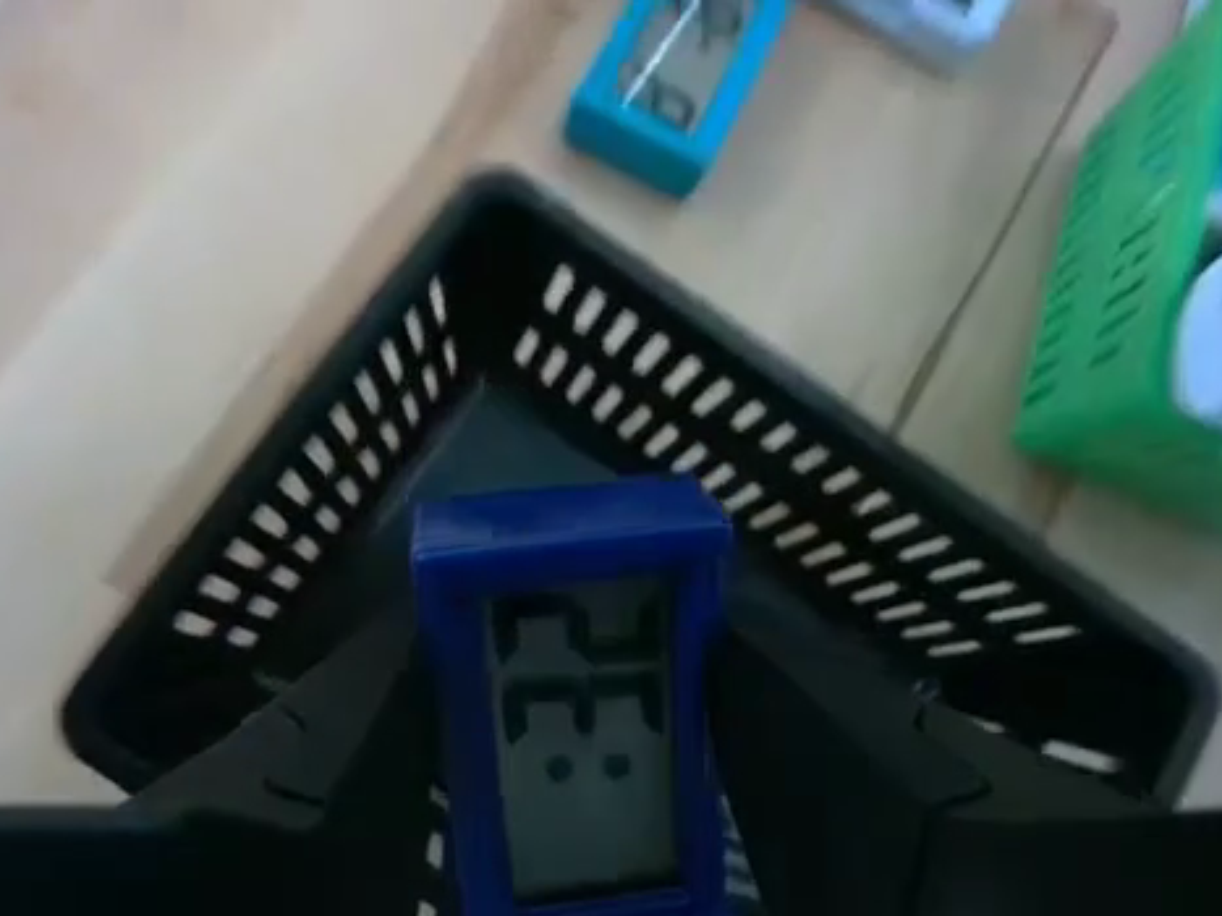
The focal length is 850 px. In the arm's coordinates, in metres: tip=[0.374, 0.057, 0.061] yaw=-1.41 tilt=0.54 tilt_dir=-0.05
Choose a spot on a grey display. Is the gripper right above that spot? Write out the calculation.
Grey display: at (571, 681)
Where the gripper would land: (577, 626)
Error right in the picture: about -0.003 m
Error up in the picture: about -0.006 m
Picture right, in the arm's axes = (cos(yaw), sin(yaw)) = (cos(-1.41), sin(-1.41)) = (0.160, -0.987)
Picture up, in the arm's axes = (-sin(yaw), cos(yaw)) = (0.987, 0.160)
Move = error right * picture right + error up * picture up = -0.003 * (0.160, -0.987) + (-0.006) * (0.987, 0.160) = (-0.006, 0.002) m
Goal = tip + move = (0.374, 0.057) + (-0.006, 0.002) = (0.368, 0.059) m
Length of the move = sqrt((-0.006)^2 + 0.002^2) = 0.006 m
Lined up (within 0.02 m)? 0.006 < 0.02, so yes
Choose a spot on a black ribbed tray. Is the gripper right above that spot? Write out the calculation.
Black ribbed tray: at (310, 391)
Where the gripper would land: (577, 626)
Error right in the picture: about -0.037 m
Error up in the picture: about 0.036 m
Picture right, in the arm's axes = (cos(yaw), sin(yaw)) = (cos(-1.41), sin(-1.41)) = (0.160, -0.987)
Picture up, in the arm's axes = (-sin(yaw), cos(yaw)) = (0.987, 0.160)
Move = error right * picture right + error up * picture up = -0.037 * (0.160, -0.987) + 0.036 * (0.987, 0.160) = (0.030, 0.042) m
Goal = tip + move = (0.374, 0.057) + (0.030, 0.042) = (0.404, 0.099) m
Length of the move = sqrt(0.030^2 + 0.042^2) = 0.052 m
Lined up (within 0.02 m)? 0.052 >= 0.02, so no
